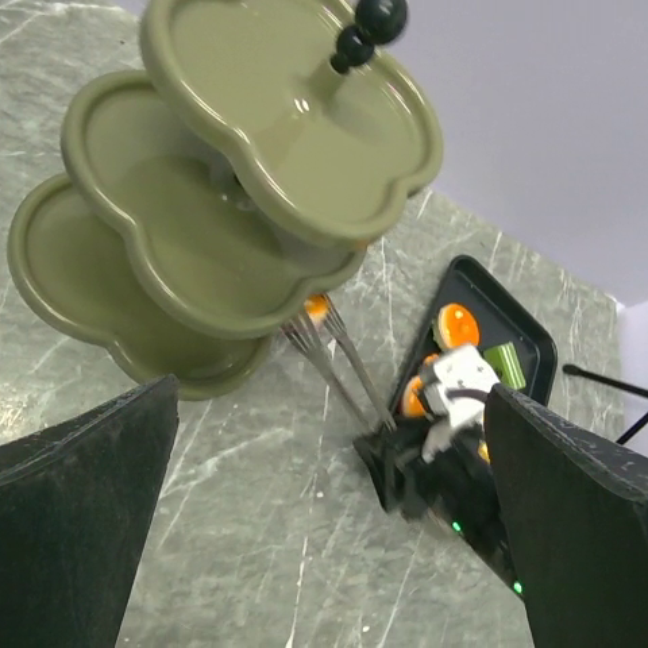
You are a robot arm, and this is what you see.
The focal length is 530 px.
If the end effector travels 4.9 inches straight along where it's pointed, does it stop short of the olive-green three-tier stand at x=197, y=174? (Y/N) Y
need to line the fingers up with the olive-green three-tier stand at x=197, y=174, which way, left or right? Hmm, left.
